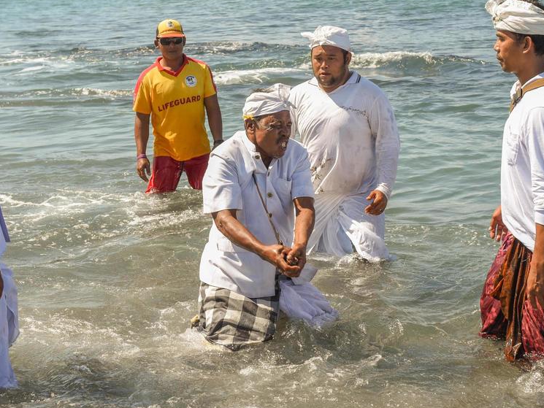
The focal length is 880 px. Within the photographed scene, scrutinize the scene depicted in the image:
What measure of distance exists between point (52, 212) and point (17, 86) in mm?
9630

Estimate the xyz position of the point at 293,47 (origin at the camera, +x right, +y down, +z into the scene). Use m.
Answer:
(0.60, -4.26, 23.76)

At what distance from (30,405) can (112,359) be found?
2.39 ft

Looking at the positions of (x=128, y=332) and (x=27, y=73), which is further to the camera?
(x=27, y=73)

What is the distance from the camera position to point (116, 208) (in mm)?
8722

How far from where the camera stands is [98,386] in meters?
4.68

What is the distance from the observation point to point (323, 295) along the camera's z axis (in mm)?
5628

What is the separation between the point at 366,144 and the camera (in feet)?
20.2

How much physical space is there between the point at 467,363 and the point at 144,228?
3.87 meters

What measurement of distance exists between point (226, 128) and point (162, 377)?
8602 millimetres

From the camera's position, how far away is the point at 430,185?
369 inches

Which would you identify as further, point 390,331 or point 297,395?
point 390,331

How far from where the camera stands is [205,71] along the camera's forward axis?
25.7 ft

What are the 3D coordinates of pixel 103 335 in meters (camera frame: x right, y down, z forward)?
(-1.03, 0.80, 5.47)

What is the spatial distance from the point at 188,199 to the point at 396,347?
4.04 meters

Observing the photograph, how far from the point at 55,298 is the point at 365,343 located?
2.28 m

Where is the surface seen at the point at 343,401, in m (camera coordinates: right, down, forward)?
(0.36, 0.99, 4.44)

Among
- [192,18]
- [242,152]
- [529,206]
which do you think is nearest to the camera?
[529,206]

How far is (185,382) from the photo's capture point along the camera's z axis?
4.68m

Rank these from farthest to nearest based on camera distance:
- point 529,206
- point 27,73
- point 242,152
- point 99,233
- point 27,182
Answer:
1. point 27,73
2. point 27,182
3. point 99,233
4. point 242,152
5. point 529,206

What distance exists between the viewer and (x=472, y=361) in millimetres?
4892

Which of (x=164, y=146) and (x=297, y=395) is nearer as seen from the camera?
(x=297, y=395)

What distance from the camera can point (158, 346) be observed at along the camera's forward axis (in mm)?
5241
